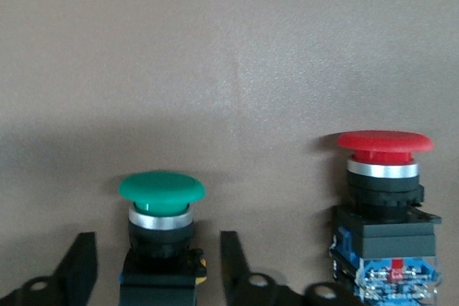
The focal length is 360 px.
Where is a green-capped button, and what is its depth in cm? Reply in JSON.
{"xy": [160, 188], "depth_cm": 15.6}
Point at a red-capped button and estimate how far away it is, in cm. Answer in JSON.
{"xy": [384, 142], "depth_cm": 15.5}
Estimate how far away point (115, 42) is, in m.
0.18
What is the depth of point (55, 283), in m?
0.12
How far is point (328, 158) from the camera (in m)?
0.18
